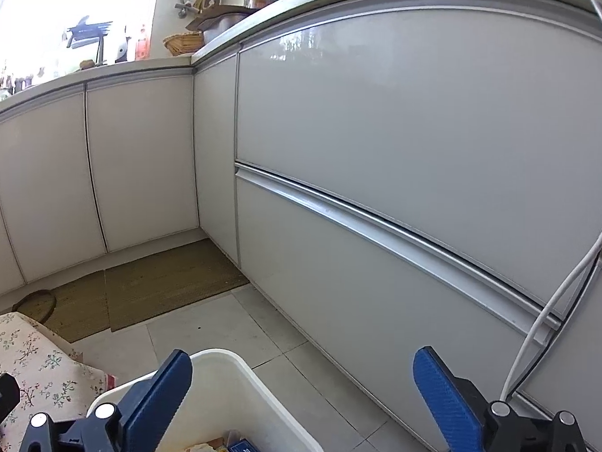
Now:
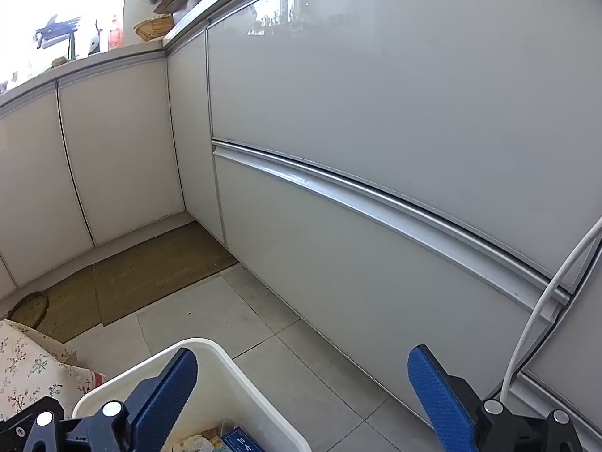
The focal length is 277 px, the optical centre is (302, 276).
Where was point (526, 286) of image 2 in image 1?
[521, 313]
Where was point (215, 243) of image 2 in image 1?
[227, 262]
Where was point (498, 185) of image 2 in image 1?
[501, 225]
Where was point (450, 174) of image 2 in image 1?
[460, 213]
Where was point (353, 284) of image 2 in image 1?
[365, 309]
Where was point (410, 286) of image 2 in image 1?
[418, 313]
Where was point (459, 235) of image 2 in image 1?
[466, 268]
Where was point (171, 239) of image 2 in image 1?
[183, 254]
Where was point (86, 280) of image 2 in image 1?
[95, 285]
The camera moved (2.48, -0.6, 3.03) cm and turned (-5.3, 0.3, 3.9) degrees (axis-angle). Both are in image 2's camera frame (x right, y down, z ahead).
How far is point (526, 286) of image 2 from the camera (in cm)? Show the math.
Match in image 1: (521, 313)
Lens distortion: too large to triangulate
Depth: about 19.9 cm
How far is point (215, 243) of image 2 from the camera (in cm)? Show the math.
Match in image 1: (227, 262)
Lens distortion: small
Corrected for the turn = (227, 262) rotated by (5.3, -0.3, -3.9) degrees = (223, 241)
Shift in x = 223 - 215 = 8 px, too small to triangulate
Depth: about 97.5 cm
